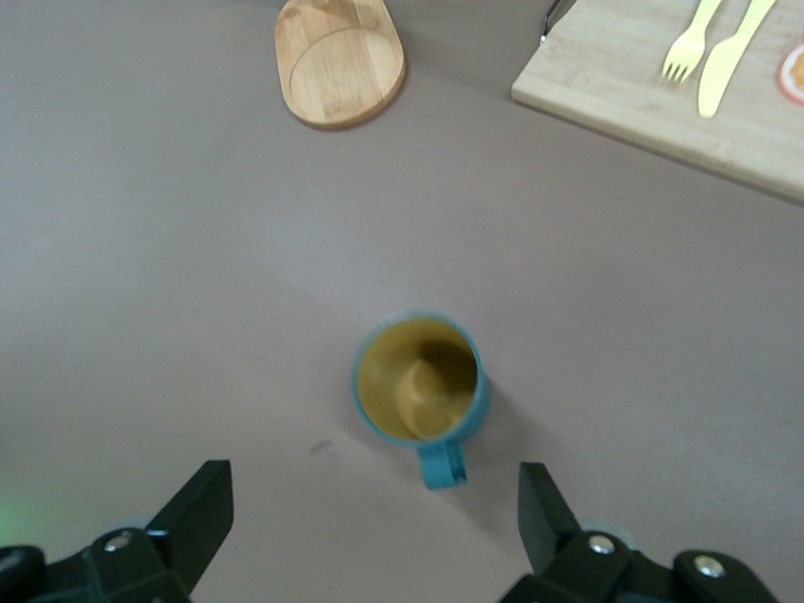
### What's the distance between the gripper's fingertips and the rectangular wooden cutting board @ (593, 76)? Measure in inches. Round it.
16

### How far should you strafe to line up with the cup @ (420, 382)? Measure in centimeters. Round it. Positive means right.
2

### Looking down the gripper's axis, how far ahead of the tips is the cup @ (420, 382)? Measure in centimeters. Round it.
23

